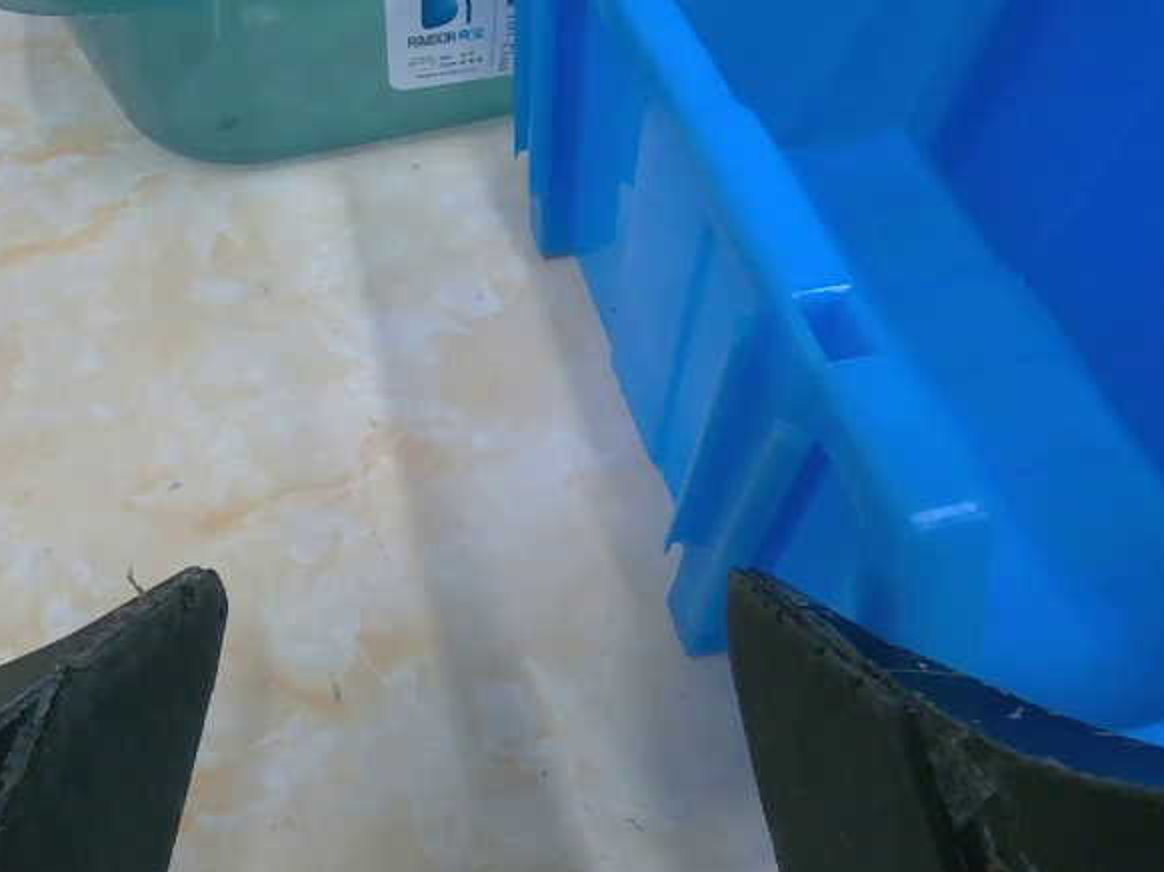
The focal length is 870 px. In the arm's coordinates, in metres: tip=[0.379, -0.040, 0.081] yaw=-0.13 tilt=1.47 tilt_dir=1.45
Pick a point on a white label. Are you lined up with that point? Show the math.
White label: at (449, 41)
Going straight down, the gripper lands at: (492, 718)
Error right in the image ≈ -0.009 m
Error up in the image ≈ 0.200 m
Image right, in the arm's axes = (cos(yaw), sin(yaw)) = (cos(-0.13), sin(-0.13)) = (0.992, -0.130)
Image up, in the arm's axes = (-sin(yaw), cos(yaw)) = (0.130, 0.992)
Move = error right · image right + error up · image up = -0.009 · (0.992, -0.130) + 0.200 · (0.130, 0.992) = (0.017, 0.200) m
Target = tip + move = (0.379, -0.040) + (0.017, 0.200) = (0.396, 0.160) m
Distance to move = √(0.017² + 0.200²) = 0.201 m
Lined up (within 0.02 m)? 0.201 ≥ 0.02, so no
